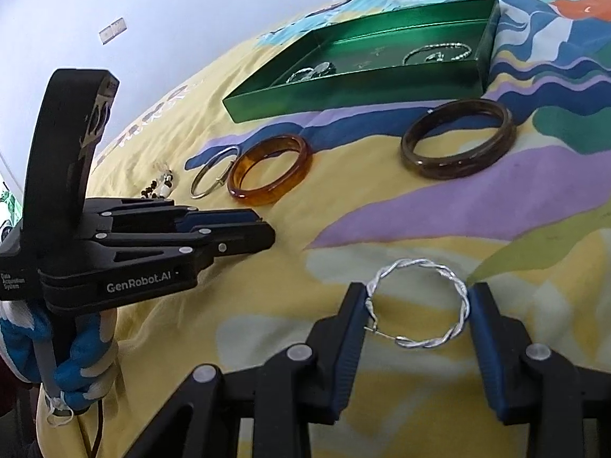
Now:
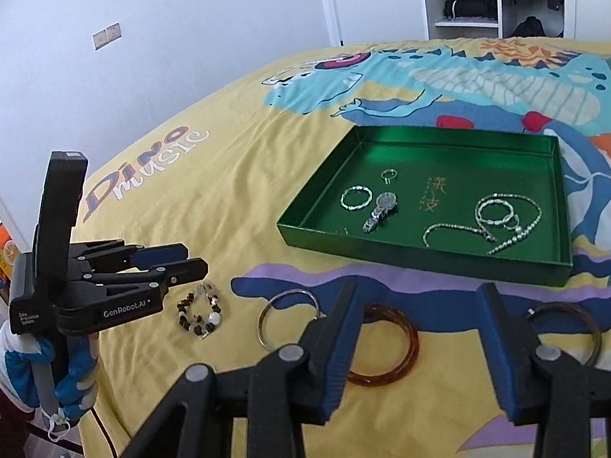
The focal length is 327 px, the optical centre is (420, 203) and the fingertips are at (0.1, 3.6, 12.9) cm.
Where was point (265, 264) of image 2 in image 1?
[212, 140]
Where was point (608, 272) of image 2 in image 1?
[534, 73]
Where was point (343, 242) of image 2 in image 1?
[275, 98]
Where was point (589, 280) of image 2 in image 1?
[507, 79]
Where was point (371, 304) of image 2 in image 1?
[276, 136]
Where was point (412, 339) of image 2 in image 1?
[302, 157]
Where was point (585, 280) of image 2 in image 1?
[502, 79]
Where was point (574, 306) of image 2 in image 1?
[484, 102]
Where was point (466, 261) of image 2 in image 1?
[382, 90]
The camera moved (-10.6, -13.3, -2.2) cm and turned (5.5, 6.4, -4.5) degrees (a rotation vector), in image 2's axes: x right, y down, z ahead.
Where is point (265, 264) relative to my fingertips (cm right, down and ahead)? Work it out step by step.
In image 1: (212, 140)
Lens distortion: too large to triangulate
Depth ≈ 33.0 cm
Right of the camera ≈ -17.2 cm
Down from the camera ≈ 6.7 cm
From the fingertips = (right, down, depth) - fingertips = (-17.2, 6.7, 33.0) - (0.1, 3.6, 12.9) = (-17.3, 3.1, 20.1) cm
Is that point where the fingertips would close? no
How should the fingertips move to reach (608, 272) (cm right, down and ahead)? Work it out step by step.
In image 1: (534, 73)
Lens distortion: too large to triangulate
Depth ≈ 26.2 cm
Right of the camera ≈ 17.4 cm
Down from the camera ≈ 6.3 cm
From the fingertips = (right, down, depth) - fingertips = (17.4, 6.3, 26.2) - (0.1, 3.6, 12.9) = (17.3, 2.7, 13.3) cm
Is that point where the fingertips would close? no
